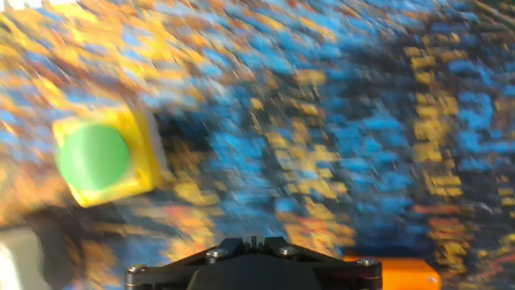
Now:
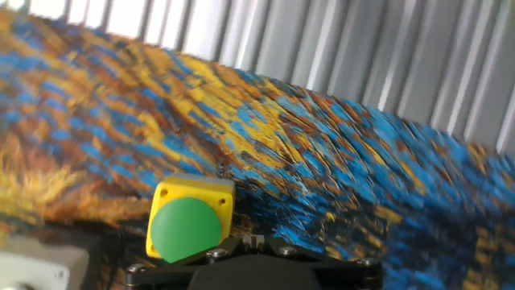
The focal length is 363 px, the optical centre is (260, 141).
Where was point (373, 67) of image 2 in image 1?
out of view
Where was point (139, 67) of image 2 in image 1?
[14, 39]
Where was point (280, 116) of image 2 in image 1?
[163, 25]
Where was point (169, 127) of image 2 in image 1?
[65, 84]
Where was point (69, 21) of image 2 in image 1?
out of view
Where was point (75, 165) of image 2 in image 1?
out of view
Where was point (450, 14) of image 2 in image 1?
out of view
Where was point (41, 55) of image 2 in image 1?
out of view
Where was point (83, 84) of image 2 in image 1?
out of view
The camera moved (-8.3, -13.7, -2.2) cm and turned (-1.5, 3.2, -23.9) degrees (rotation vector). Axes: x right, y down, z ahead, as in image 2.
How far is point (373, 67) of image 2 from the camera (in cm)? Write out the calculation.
Match in image 1: out of view, so can't triangulate
Estimated depth ~ 39.1 cm
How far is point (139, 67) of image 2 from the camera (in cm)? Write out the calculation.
Match in image 1: (14, 39)
Lens distortion: small
Without the rotation = (14, 39) rotated by (1.5, -3.2, 23.9) degrees = (49, -75)
Disparity in y = -75 - 67 = -142 px
Pixels from centre = -75 - 141 = -216 px
Depth = (focal length * move down - pixels from centre * move ahead) / disparity = (363 * (-13.7) - (-216) * (-2.2)) / (-142) = (-4973.1 - 475.2) / (-142) = -5448.3 / (-142) = 38.4 cm
